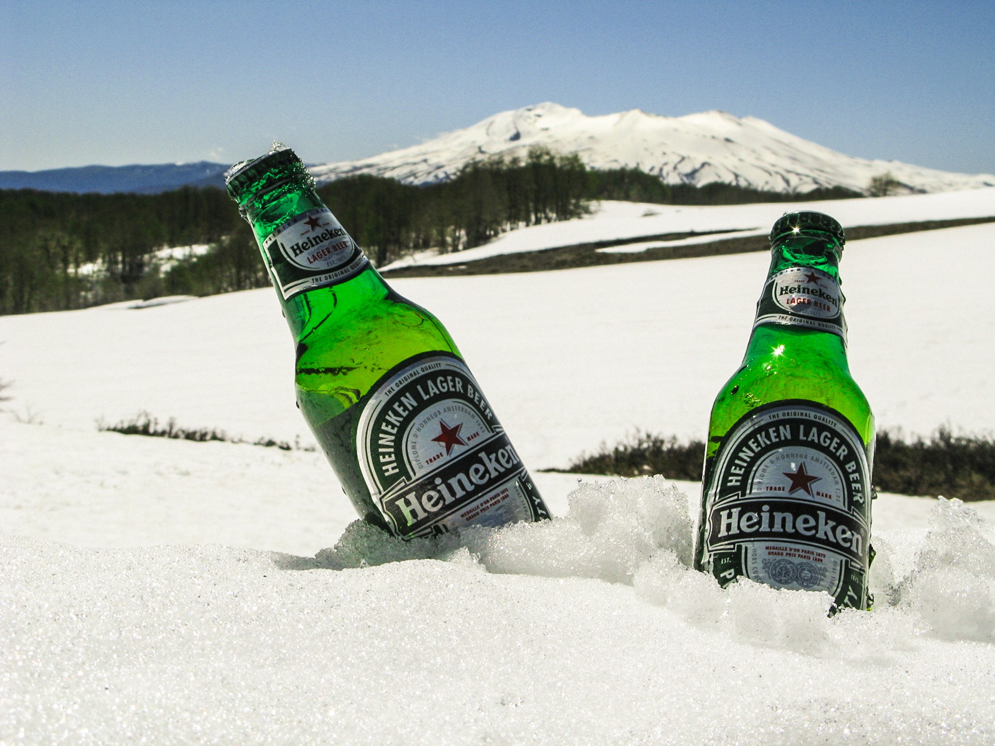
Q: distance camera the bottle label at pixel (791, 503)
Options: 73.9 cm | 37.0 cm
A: 37.0 cm
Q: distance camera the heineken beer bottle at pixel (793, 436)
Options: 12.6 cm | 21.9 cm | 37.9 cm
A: 37.9 cm
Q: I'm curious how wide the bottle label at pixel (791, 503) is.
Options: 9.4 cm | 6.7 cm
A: 6.7 cm
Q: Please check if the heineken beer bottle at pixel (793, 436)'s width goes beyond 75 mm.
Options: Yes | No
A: No
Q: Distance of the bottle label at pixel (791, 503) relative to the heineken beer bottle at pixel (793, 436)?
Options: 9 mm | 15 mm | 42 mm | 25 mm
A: 25 mm
